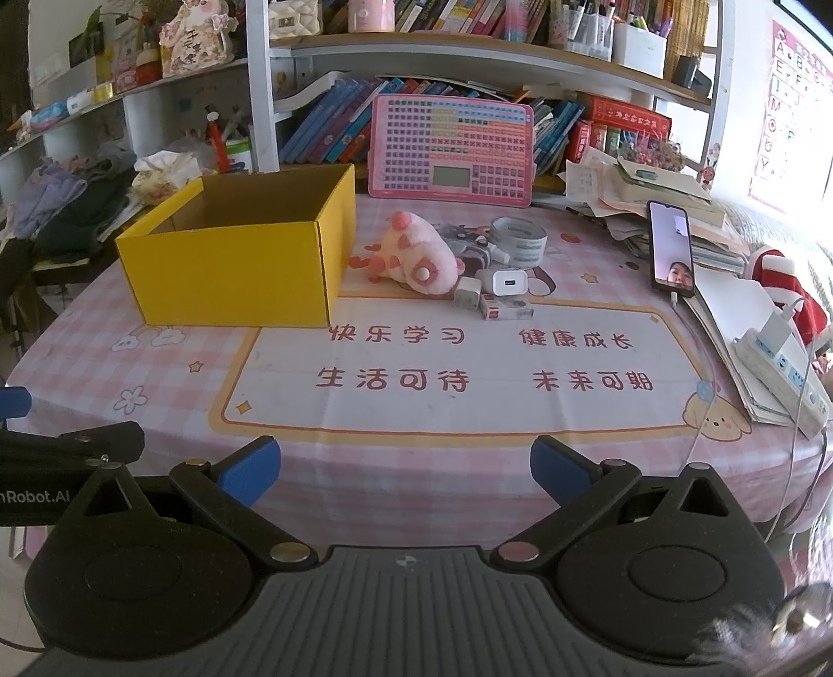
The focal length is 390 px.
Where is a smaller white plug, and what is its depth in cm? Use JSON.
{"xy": [467, 292], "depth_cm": 41.6}
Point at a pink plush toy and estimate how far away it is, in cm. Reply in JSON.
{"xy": [414, 255], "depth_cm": 41.3}
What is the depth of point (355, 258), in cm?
51.4
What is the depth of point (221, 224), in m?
0.531
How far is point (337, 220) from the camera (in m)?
0.406
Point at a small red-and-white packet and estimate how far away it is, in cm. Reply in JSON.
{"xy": [506, 308], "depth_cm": 40.9}
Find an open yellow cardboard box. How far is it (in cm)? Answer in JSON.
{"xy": [235, 271], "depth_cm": 35.2}
